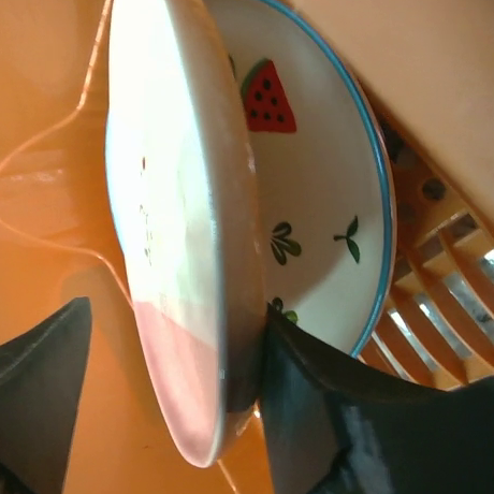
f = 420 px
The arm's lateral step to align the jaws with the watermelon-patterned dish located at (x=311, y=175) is 5.9cm right.
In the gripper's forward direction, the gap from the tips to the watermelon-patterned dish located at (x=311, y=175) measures 5.7cm.
